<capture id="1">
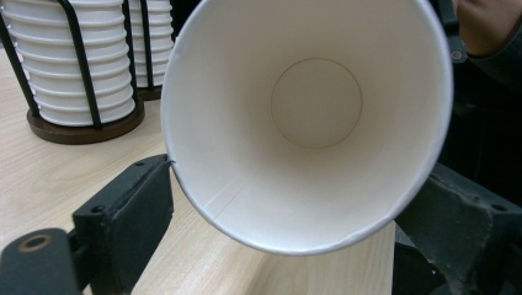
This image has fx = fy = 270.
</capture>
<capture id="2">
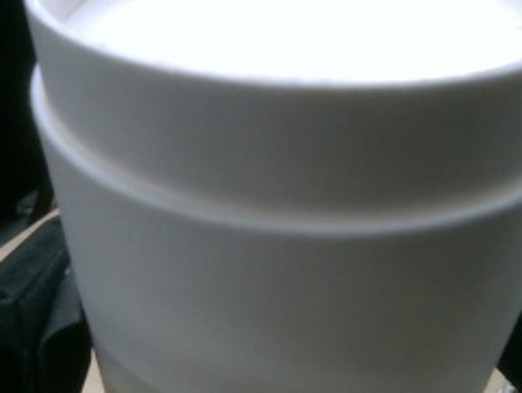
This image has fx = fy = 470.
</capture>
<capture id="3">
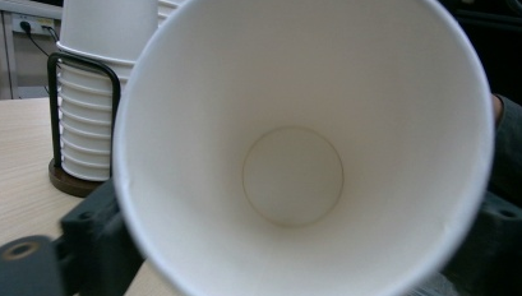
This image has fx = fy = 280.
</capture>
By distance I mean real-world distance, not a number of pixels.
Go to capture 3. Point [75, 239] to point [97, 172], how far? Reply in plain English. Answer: The straight-line distance between point [75, 239] and point [97, 172] is 234 millimeters.
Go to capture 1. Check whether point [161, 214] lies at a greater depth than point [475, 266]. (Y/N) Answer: Y
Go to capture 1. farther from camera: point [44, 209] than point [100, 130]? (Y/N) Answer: N
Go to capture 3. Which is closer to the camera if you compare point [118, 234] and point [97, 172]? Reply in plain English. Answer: When point [118, 234] and point [97, 172] are compared by distance to the camera, the closer is point [118, 234].
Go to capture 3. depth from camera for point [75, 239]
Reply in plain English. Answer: The distance between the lens and point [75, 239] is 61 millimeters.
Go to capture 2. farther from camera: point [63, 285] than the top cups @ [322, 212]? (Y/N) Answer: Y
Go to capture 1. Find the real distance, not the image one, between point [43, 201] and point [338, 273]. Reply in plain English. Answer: Between point [43, 201] and point [338, 273], the distance is 215 millimeters.
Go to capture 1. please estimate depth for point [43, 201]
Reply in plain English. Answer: The camera is separated from point [43, 201] by 193 millimeters.
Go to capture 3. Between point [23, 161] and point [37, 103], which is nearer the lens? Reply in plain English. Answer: Checking point [37, 103] against point [23, 161], the one with less depth is point [23, 161].
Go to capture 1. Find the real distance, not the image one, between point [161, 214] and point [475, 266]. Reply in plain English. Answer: The distance of point [161, 214] from point [475, 266] is about 84 millimeters.
